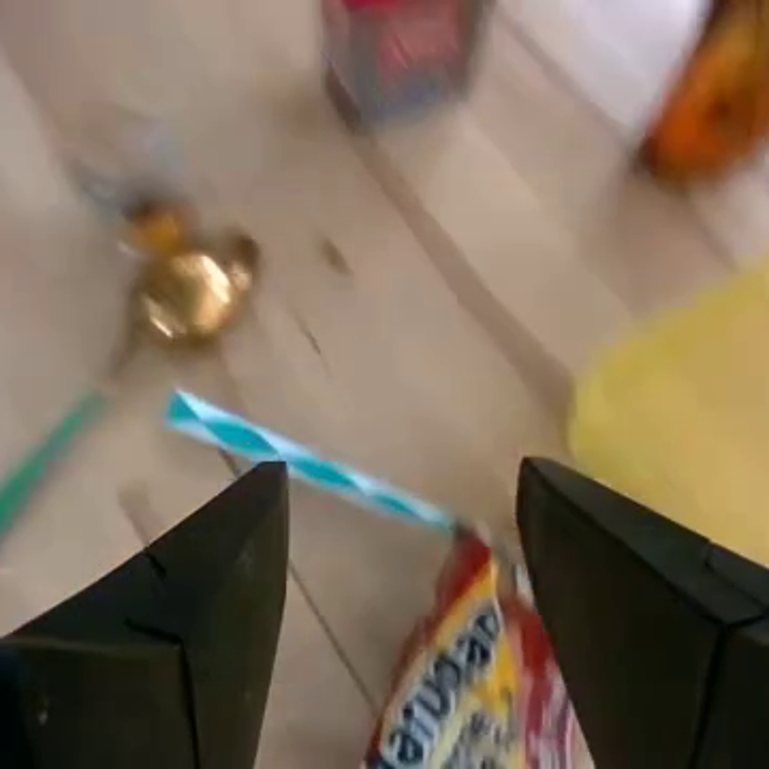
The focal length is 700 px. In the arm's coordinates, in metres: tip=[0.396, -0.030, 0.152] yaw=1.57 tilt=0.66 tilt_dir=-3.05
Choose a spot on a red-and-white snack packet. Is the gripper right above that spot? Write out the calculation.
Red-and-white snack packet: pixel (479, 708)
Where the gripper would land: (409, 555)
Gap right in the picture ≈ 0.019 m
Gap up in the picture ≈ -0.046 m
Picture right, in the arm's axes = (cos(yaw), sin(yaw)) = (cos(1.57), sin(1.57)) = (0.001, 1.000)
Picture up, in the arm's axes = (-sin(yaw), cos(yaw)) = (-1.000, 0.001)
Move = gap right · picture right + gap up · picture up = 0.019 · (0.001, 1.000) + (-0.046) · (-1.000, 0.001) = (0.046, 0.019) m
Target = tip + move = (0.396, -0.030) + (0.046, 0.019) = (0.442, -0.011) m
Distance to move = √(0.046² + 0.019²) = 0.050 m
Lined up (within 0.02 m)? 0.050 ≥ 0.02, so no
